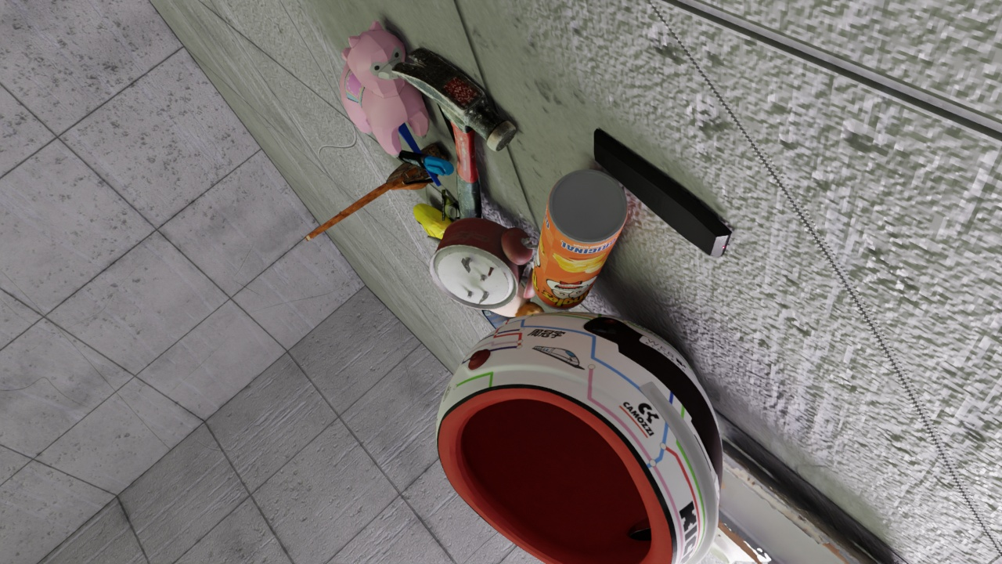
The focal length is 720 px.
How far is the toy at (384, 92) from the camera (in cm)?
77.3
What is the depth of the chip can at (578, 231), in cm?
65.2
